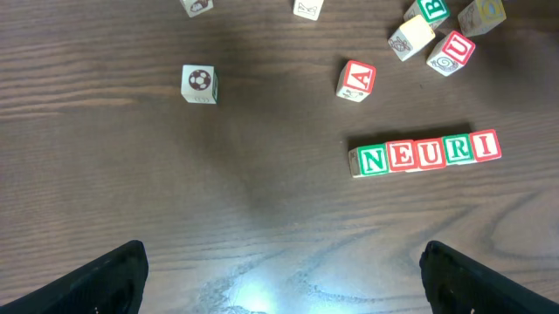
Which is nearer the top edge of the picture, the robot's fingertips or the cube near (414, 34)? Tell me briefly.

The cube near (414, 34) is closer to the top edge than the robot's fingertips.

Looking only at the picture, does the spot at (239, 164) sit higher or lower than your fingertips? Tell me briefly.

The spot at (239, 164) is higher in the picture.

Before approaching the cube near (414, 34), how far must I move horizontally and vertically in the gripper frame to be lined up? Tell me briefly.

You'd move 5.5 inches to the right and 2.3 inches up.

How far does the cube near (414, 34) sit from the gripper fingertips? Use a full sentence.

The straight-line distance between the gripper tips and the cube near (414, 34) is 11.7 inches.

